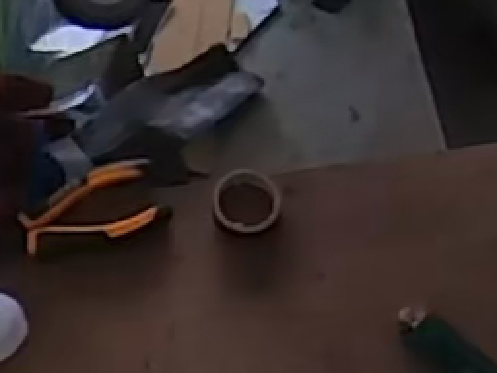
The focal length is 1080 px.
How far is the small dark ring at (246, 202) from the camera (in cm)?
70.9
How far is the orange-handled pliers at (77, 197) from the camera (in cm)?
71.7
